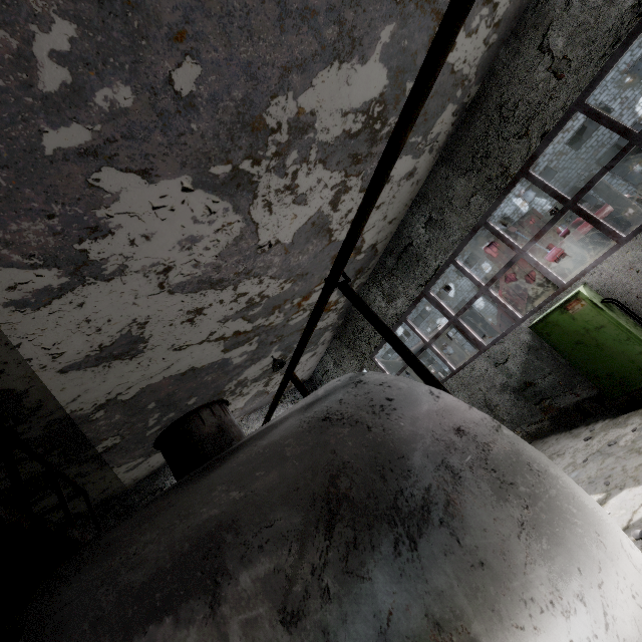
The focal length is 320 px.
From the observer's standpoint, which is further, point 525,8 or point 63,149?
point 525,8

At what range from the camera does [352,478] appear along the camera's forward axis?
187cm

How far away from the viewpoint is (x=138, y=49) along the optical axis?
298 centimetres

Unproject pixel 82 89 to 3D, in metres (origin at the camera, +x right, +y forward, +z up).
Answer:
(-2.18, 2.94, 2.12)

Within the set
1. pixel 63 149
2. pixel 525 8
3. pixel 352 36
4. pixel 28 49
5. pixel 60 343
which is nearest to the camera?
pixel 28 49

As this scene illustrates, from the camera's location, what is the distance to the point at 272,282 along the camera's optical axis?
7531 millimetres

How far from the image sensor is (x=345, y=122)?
526 centimetres

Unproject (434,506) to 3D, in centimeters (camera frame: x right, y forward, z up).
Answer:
(61, 173, -100)

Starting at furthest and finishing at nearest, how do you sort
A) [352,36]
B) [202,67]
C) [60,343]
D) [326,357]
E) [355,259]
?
[326,357] → [355,259] → [60,343] → [352,36] → [202,67]

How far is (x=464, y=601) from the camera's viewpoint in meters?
1.43

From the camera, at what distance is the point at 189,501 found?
1.99m

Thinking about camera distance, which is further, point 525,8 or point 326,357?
point 326,357

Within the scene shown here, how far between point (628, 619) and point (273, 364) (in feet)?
32.2

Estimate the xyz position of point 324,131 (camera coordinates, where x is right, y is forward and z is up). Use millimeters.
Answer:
(56, 5121, 3017)

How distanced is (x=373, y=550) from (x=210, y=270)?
528 cm

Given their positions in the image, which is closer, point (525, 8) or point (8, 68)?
point (8, 68)

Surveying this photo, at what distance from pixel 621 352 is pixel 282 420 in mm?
7303

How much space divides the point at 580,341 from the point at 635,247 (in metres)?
2.03

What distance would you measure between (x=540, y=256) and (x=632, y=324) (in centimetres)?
952

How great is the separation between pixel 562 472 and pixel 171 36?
4790mm

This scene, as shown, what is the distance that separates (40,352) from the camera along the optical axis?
190 inches

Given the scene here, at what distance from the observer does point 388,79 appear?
5.16 meters

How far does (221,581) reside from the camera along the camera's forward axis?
147 cm
